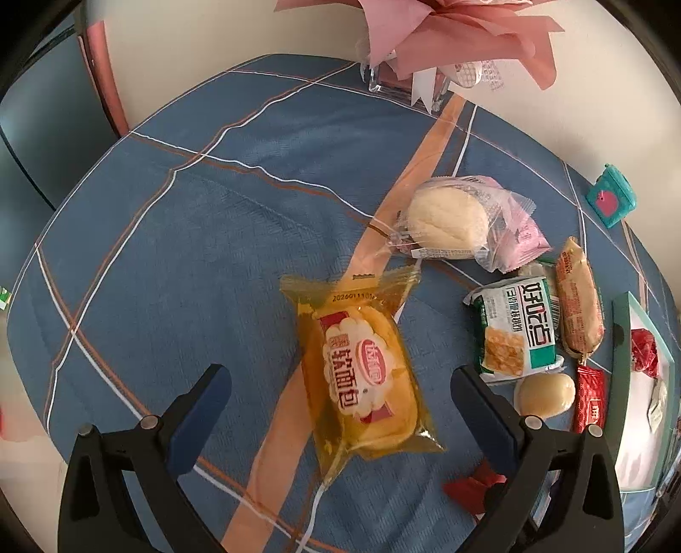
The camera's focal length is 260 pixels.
**Question:** What's the z-distance of the spot at 322,92 from the camera in m? Just the number.
**Answer:** 0.283

**Question:** Guess how far the spot at 363,317 is from the lens. (in m) Just the number.
**Answer:** 0.113

**Question:** Can you tell how far the spot at 313,229 is from the camera in m? Just the number.
**Answer:** 0.182

**Question:** What's the straight distance from the spot at 313,229 over to the spot at 252,425 in m? Just the number.
**Answer:** 0.135

**Question:** what is distance between the spot at 296,464 and the spot at 322,92
(in m) Just the number.
**Answer:** 0.406

**Question:** How far would I have to move to get from the spot at 183,108 to the spot at 363,317 in a straight line in m? Just the number.
**Answer:** 0.399

**Question:** Please tell me the depth of the spot at 296,464 as seen from the camera. (in m) Just the number.
**Answer:** 0.122

